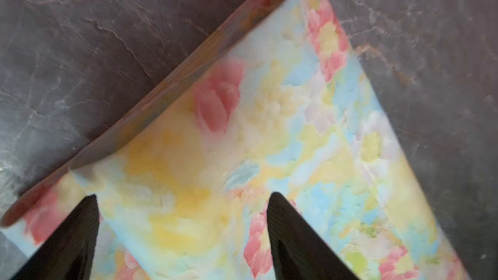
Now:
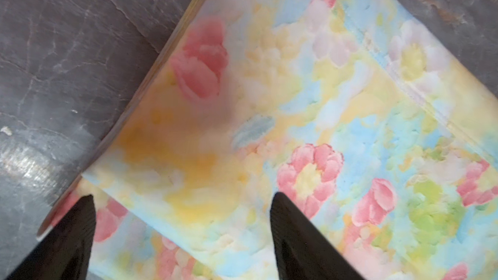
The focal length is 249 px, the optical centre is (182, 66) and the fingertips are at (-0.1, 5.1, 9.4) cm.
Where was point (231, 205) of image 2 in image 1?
[208, 243]
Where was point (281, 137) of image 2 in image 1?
[261, 186]
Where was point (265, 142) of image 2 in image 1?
[248, 188]
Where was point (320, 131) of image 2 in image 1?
[291, 187]
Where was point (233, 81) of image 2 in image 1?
[238, 122]
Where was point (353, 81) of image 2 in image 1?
[325, 149]
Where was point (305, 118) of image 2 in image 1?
[283, 172]
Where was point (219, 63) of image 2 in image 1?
[231, 103]
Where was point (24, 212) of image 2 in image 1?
[7, 251]
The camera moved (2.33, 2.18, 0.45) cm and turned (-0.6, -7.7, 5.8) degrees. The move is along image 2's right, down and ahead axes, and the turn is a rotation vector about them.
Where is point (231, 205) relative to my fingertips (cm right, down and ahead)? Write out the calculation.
In image 1: (208, 243)
Lens distortion: small
Without the rotation = (208, 243) rotated by (0.6, 7.7, -5.8) degrees = (260, 239)
Disparity in y = 239 - 205 = 34 px
Pixels from centre = 239 - 66 = 173 px
Depth = (focal length * move down - pixels from centre * move ahead) / disparity = (249 * 2.18 - 173 * 0.45) / 34 = (542.82 - 77.85) / 34 = 464.97 / 34 = 13.7 cm
Right of the camera ≈ 2.7 cm
Down from the camera ≈ 7.2 cm
From the fingertips = (right, down, depth) - fingertips = (2.7, 7.2, 13.7) - (-0.1, 5.1, 9.4) = (2.8, 2.1, 4.3) cm
Between the fingers? no
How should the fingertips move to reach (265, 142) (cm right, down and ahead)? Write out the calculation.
In image 1: (248, 188)
Lens distortion: small
Without the rotation = (248, 188) rotated by (0.6, 7.7, -5.8) degrees = (298, 181)
Disparity in y = 181 - 142 = 39 px
Pixels from centre = 181 - 66 = 115 px
Depth = (focal length * move down - pixels from centre * move ahead) / disparity = (249 * 2.18 - 115 * 0.45) / 39 = (542.82 - 51.75) / 39 = 491.07 / 39 = 12.6 cm
Right of the camera ≈ 4.2 cm
Down from the camera ≈ 3.6 cm
From the fingertips = (right, down, depth) - fingertips = (4.2, 3.6, 12.6) - (-0.1, 5.1, 9.4) = (4.3, -1.5, 3.2) cm
Between the fingers? no
